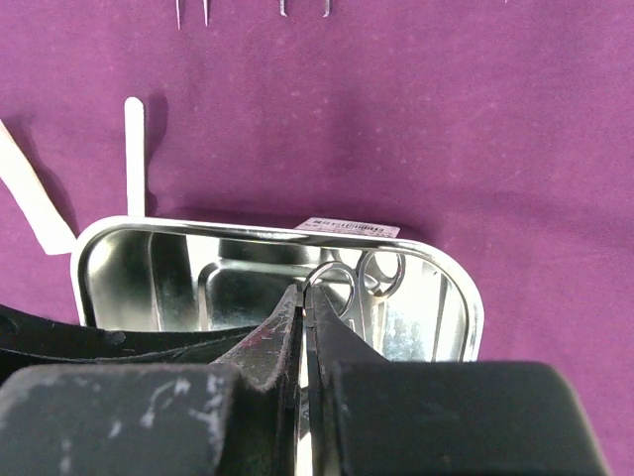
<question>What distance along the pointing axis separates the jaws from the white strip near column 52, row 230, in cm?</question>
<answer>Roughly 5.5 centimetres.</answer>
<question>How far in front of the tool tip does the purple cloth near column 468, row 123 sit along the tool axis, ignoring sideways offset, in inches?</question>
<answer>Something like 2.1 inches.</answer>
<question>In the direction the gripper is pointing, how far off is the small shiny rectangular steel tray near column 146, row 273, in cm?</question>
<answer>The small shiny rectangular steel tray near column 146, row 273: 3.5 centimetres.</answer>
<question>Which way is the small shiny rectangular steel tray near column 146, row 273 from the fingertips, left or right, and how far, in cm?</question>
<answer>Looks like 8.4 centimetres to the left.</answer>
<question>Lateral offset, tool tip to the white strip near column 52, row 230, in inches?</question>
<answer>My estimate is 5.3 inches to the left.</answer>
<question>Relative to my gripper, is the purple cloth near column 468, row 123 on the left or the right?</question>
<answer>The purple cloth near column 468, row 123? right.</answer>
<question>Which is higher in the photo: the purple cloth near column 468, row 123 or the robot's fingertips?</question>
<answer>The purple cloth near column 468, row 123 is higher in the photo.</answer>
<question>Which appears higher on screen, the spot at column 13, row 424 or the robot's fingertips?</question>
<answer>The robot's fingertips are higher in the photo.</answer>
